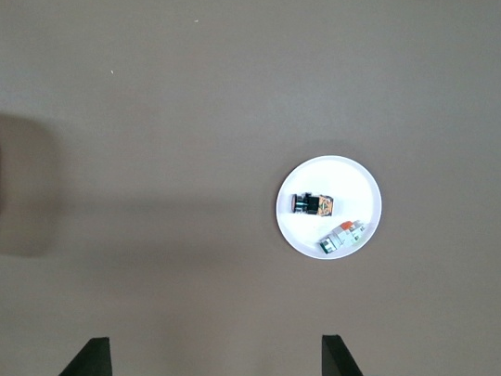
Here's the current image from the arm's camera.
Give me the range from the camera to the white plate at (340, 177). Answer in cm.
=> 63.0 cm
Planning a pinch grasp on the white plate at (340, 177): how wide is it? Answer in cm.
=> 18.3 cm
